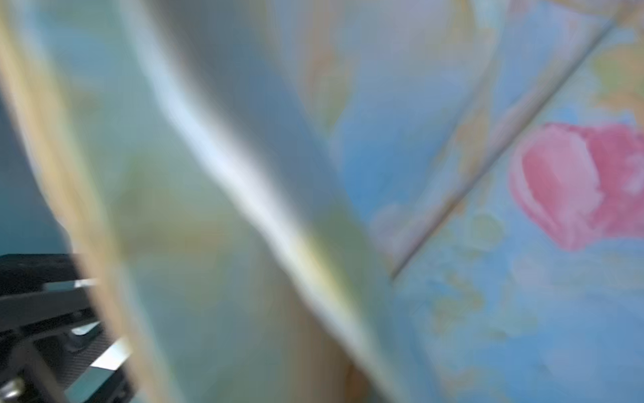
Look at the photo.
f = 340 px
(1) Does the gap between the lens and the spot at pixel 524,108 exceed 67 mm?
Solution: yes
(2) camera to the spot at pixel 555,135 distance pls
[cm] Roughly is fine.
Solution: That's 13 cm.
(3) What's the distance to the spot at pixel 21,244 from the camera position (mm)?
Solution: Roughly 228 mm from the viewpoint.
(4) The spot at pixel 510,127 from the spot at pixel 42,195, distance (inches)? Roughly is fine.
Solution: Best guess: 10 in.
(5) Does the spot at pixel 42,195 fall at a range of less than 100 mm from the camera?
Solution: no
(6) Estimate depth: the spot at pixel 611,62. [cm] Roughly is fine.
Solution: Depth: 12 cm.
